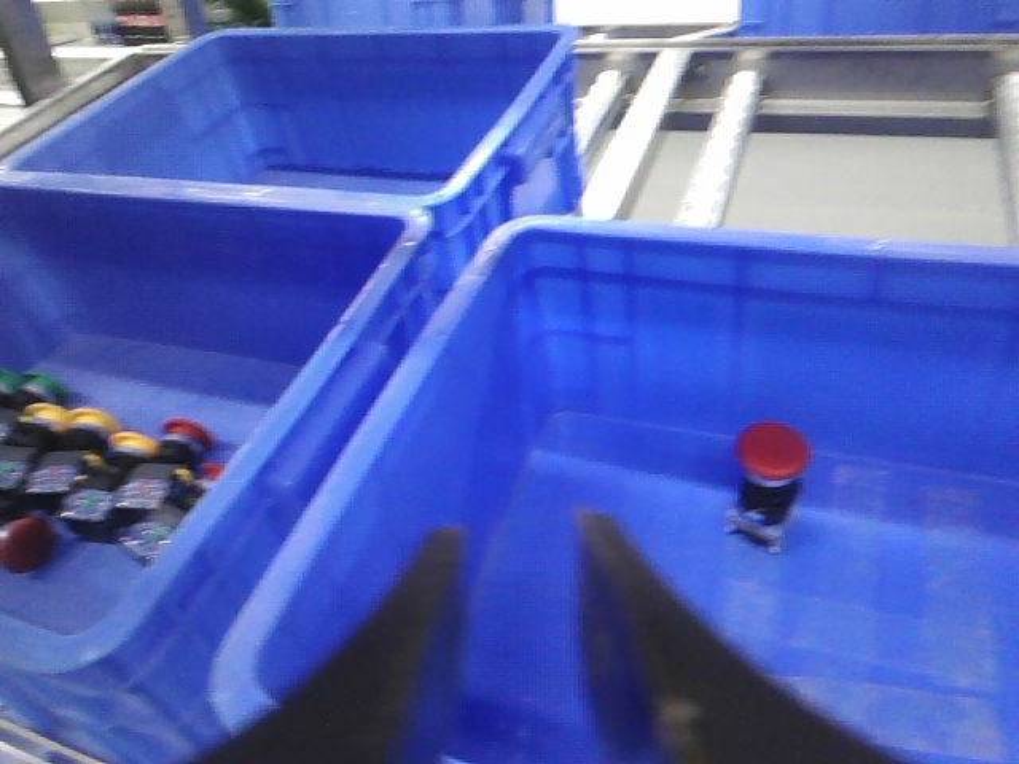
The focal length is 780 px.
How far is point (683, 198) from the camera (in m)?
0.798
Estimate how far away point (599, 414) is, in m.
0.560
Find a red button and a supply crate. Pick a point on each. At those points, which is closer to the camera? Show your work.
Red button: at (773, 452), depth ≈ 42.9 cm
Supply crate: at (593, 370), depth ≈ 53.4 cm
Comparison: 42.9 < 53.4
Closer to the camera: red button
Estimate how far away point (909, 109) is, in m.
0.974
